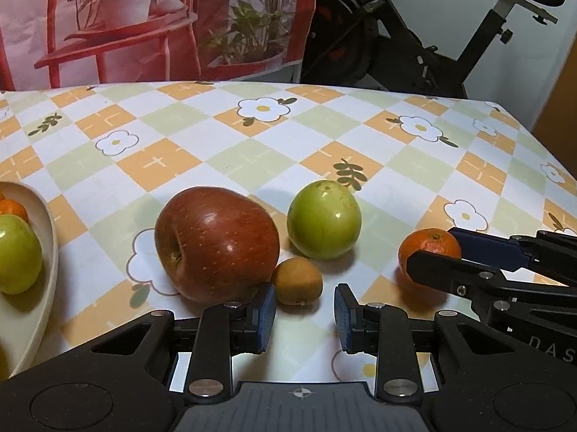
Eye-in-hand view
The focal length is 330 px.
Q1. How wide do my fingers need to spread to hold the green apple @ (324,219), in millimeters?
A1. 44 mm

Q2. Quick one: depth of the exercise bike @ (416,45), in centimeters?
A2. 87.4 cm

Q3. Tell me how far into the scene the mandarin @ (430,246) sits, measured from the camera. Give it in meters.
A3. 0.177 m

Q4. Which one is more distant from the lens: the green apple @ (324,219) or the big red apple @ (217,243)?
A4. the green apple

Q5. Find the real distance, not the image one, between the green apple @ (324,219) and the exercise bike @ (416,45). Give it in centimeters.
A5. 92.5 cm

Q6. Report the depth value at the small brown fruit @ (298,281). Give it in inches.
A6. 6.7 in

